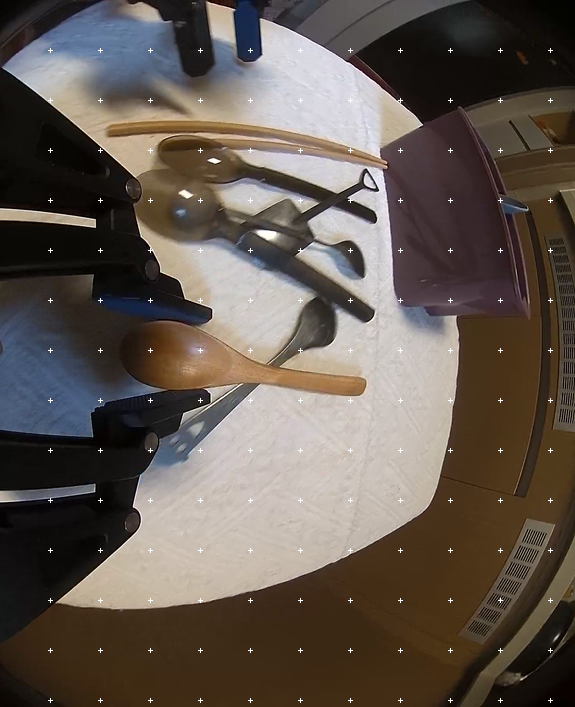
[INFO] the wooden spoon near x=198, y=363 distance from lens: 11.4 centimeters
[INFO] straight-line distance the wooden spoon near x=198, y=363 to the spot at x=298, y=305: 7.0 centimeters
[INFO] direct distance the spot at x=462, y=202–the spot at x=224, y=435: 22.2 centimeters
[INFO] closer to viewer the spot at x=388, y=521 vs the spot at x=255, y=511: the spot at x=255, y=511
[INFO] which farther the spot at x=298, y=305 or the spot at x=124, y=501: the spot at x=298, y=305
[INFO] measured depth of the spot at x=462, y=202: 14.0 centimeters
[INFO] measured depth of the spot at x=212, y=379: 12.1 centimeters
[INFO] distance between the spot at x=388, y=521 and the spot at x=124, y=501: 25.1 centimeters
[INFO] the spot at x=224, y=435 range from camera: 13.4 centimeters
